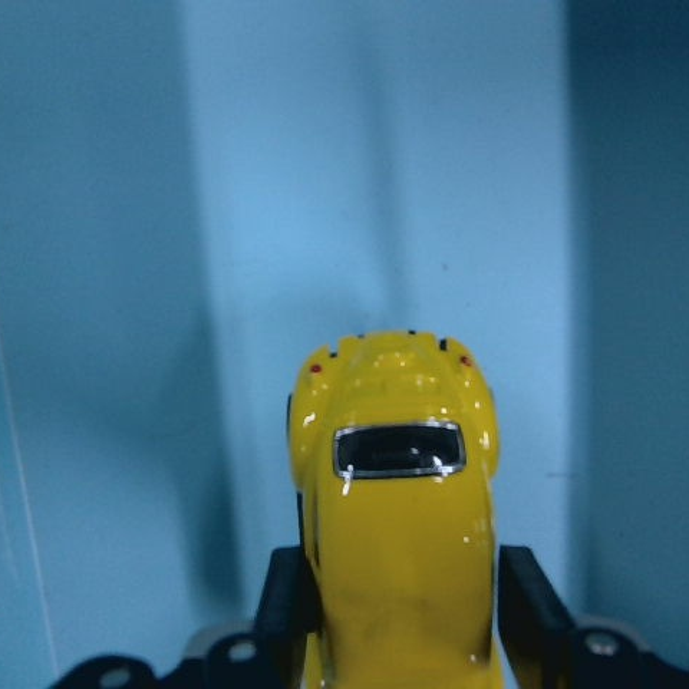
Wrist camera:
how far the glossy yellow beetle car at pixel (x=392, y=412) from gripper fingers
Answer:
0.048 m
